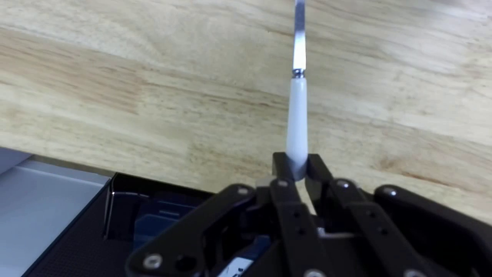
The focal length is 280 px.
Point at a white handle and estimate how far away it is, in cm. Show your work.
Position in the image: (296, 151)
Opposite edges: (296, 78), (296, 180)
Size in pixels = 180 - 78 = 102 px
Actual size ~ 5.8 cm
Distance from the camera = focal length * actual size / size in pixels = 280 * 5.8 / 102 = 15.9 cm
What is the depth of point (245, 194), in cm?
11.7
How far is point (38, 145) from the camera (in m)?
0.29
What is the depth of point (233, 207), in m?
0.11
